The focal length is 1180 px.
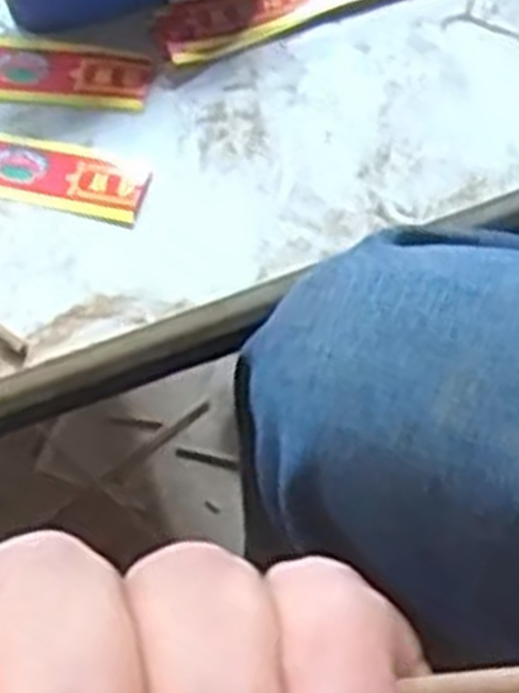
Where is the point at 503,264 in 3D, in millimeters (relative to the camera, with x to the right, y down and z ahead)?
(71, -24, 340)

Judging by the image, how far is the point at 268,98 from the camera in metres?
0.422

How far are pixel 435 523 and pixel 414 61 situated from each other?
17.8 cm

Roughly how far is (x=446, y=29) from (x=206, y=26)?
3.43 inches

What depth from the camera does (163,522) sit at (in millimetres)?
823

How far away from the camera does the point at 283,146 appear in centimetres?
41.2

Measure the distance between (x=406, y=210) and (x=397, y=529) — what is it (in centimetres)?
11.6

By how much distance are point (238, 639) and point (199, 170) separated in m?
0.303

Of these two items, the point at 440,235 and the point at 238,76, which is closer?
the point at 440,235

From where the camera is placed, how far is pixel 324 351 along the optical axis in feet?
1.101

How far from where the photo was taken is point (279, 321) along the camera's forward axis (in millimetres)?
358

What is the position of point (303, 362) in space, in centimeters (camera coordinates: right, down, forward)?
(1.3, 0.5, 34.0)

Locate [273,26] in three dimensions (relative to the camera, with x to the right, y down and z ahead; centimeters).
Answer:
(0.5, -11.7, 43.2)

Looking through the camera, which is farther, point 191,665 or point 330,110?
point 330,110

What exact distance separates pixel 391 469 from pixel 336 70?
0.546 feet

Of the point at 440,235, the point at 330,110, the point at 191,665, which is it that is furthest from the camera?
the point at 330,110

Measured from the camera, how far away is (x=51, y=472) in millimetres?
841

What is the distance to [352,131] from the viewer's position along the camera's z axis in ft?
1.356

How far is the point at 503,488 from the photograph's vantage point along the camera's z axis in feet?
1.029

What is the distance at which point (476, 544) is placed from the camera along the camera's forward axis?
326 millimetres

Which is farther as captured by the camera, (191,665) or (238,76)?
(238,76)

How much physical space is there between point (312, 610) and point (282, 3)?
1.116 feet

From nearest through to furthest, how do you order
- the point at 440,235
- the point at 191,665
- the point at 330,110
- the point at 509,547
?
1. the point at 191,665
2. the point at 509,547
3. the point at 440,235
4. the point at 330,110
